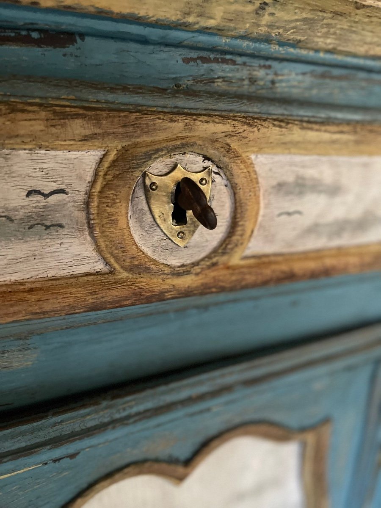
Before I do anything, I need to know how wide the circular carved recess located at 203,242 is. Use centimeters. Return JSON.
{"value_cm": 8.4}

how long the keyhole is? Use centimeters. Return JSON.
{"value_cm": 2.0}

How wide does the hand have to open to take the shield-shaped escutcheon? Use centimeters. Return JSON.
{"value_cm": 3.8}

